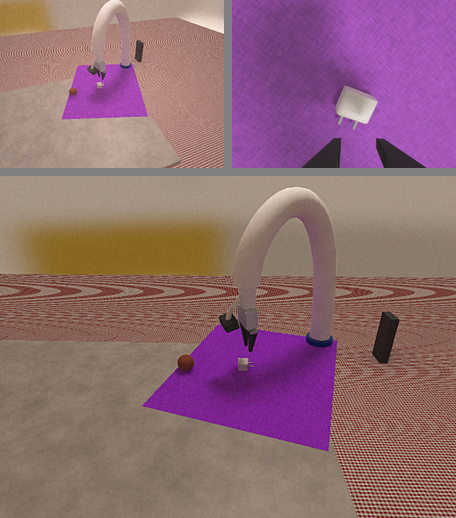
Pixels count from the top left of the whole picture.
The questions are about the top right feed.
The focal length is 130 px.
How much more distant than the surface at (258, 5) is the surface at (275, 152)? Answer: 3.1 cm.
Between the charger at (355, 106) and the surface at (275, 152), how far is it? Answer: 12.4 cm.
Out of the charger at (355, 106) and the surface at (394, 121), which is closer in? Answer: The charger at (355, 106).
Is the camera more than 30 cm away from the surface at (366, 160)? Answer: No.
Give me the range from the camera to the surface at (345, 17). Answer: 14.4 cm.
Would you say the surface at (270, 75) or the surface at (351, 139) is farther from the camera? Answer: The surface at (351, 139).
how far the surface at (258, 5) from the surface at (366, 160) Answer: 22.6 cm.
